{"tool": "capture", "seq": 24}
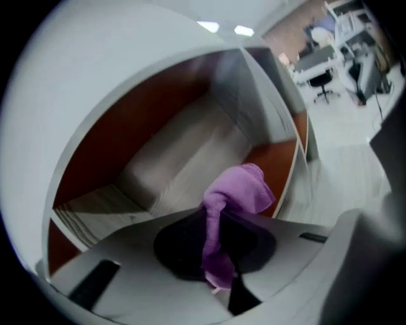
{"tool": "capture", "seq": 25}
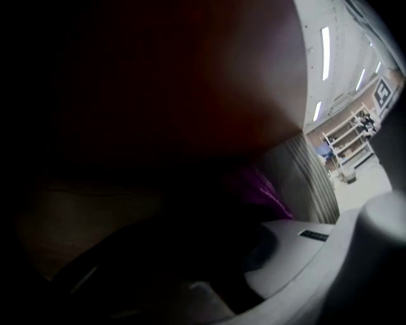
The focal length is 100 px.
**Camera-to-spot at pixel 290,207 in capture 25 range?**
about 8.6 cm

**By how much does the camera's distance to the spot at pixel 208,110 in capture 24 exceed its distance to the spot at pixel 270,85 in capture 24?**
about 9.3 cm

